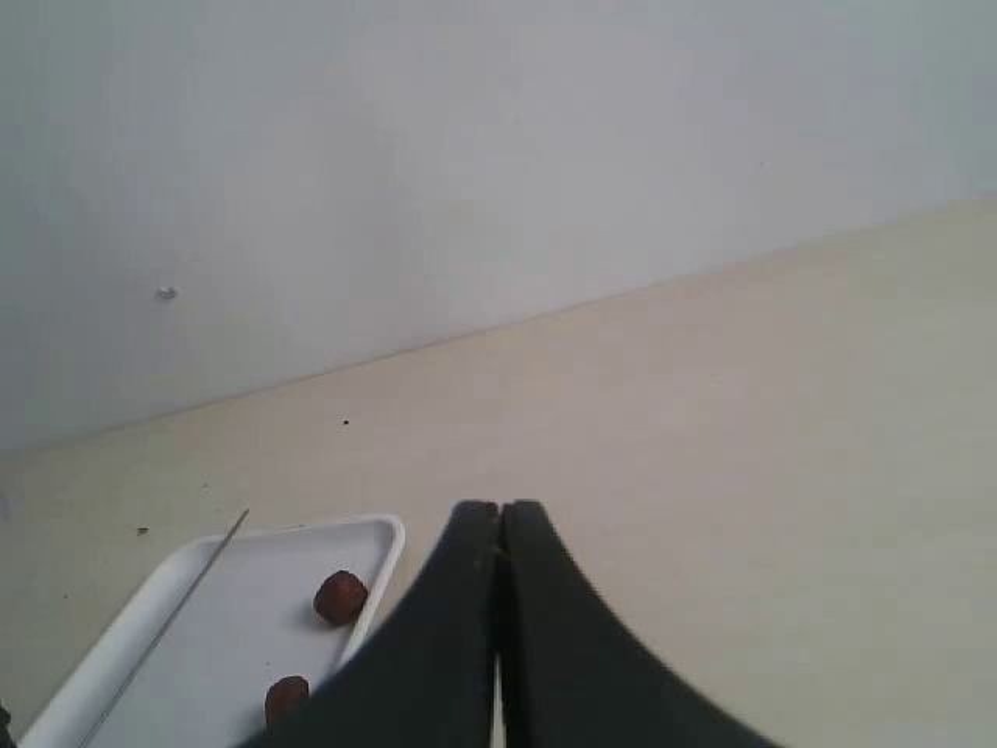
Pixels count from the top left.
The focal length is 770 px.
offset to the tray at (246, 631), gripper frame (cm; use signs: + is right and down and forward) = [-14.0, +23.9, +26.1]
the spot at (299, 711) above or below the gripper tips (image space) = below
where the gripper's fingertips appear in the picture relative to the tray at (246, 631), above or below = above
